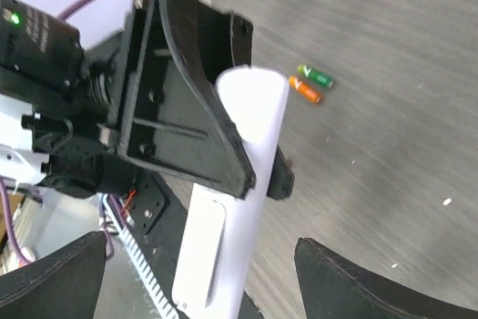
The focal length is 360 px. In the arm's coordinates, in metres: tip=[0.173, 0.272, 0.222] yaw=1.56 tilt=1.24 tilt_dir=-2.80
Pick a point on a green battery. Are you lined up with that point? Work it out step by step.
Green battery: pixel (315, 75)
Going straight down, the gripper lands at: (376, 259)
Gap right in the image ≈ -0.035 m
Gap up in the image ≈ 0.176 m
Image right, in the arm's axes = (cos(yaw), sin(yaw)) = (cos(1.56), sin(1.56)) = (0.011, 1.000)
Image up, in the arm's axes = (-sin(yaw), cos(yaw)) = (-1.000, 0.011)
Move = gap right × image right + gap up × image up = -0.035 × (0.011, 1.000) + 0.176 × (-1.000, 0.011) = (-0.176, -0.033) m
Goal = tip + move = (0.173, 0.272) + (-0.176, -0.033) = (-0.003, 0.239) m
Length of the move = √((-0.176)² + (-0.033)²) = 0.179 m
Lined up (within 0.02 m)? 0.179 ≥ 0.02, so no
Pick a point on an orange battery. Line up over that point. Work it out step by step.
Orange battery: pixel (297, 84)
Going straight down, the gripper lands at: (376, 259)
Gap right in the image ≈ -0.055 m
Gap up in the image ≈ 0.173 m
Image right, in the arm's axes = (cos(yaw), sin(yaw)) = (cos(1.56), sin(1.56)) = (0.011, 1.000)
Image up, in the arm's axes = (-sin(yaw), cos(yaw)) = (-1.000, 0.011)
Move = gap right × image right + gap up × image up = -0.055 × (0.011, 1.000) + 0.173 × (-1.000, 0.011) = (-0.174, -0.053) m
Goal = tip + move = (0.173, 0.272) + (-0.174, -0.053) = (-0.001, 0.219) m
Length of the move = √((-0.174)² + (-0.053)²) = 0.182 m
Lined up already (within 0.02 m)? 0.182 ≥ 0.02, so no
